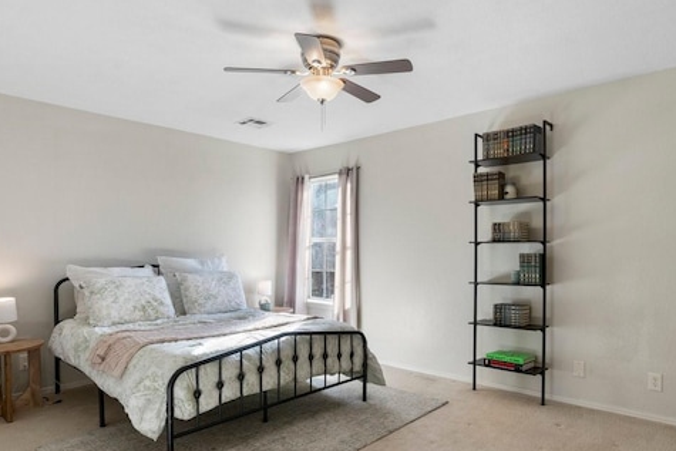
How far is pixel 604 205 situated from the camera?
339 centimetres

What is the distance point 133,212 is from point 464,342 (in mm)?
3398

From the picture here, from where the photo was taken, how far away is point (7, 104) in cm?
400

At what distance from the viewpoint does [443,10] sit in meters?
2.47

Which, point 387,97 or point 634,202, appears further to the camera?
point 387,97

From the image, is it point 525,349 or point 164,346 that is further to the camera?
point 525,349

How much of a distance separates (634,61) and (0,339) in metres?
4.95

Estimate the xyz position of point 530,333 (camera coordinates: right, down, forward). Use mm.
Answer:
(1619, 909, 3757)

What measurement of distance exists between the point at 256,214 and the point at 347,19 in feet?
11.1

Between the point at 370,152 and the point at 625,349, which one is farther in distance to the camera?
the point at 370,152

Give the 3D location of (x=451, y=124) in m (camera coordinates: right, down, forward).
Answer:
(1.07, -0.94, 4.35)

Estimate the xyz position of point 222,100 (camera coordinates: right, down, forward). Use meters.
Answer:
(-0.95, -1.03, 4.03)

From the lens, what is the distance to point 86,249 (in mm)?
4361

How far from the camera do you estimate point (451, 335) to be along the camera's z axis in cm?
429

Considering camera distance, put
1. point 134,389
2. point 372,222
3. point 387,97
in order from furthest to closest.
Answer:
1. point 372,222
2. point 387,97
3. point 134,389

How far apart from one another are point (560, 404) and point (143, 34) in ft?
12.7

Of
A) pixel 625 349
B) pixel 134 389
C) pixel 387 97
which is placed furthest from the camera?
pixel 387 97

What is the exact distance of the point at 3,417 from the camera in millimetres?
3445

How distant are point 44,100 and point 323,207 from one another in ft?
9.43

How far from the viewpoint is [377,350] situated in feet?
16.1

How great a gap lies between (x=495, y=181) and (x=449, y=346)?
5.29 feet

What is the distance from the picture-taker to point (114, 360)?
2935 millimetres

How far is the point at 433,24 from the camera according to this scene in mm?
2627
